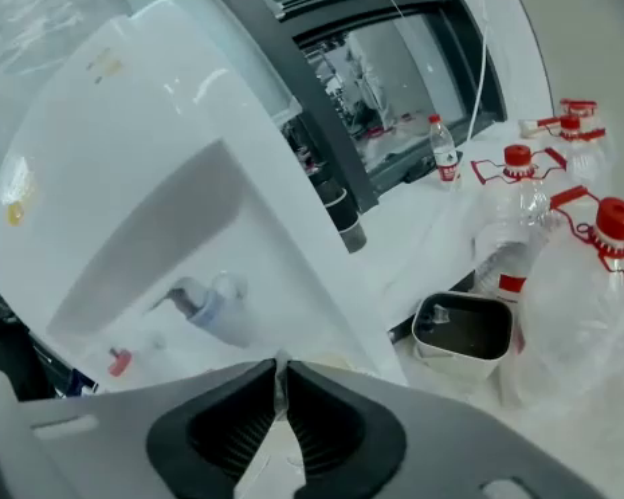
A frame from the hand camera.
**From the viewpoint of this shot, is pixel [436, 258] under 14 in away? Yes or no?**
no

**How far into the scene is pixel [263, 197], counting from the camera, in inches?**
4.1

**If I'm looking through this camera, how far away is pixel [189, 195], in inches?**
3.8

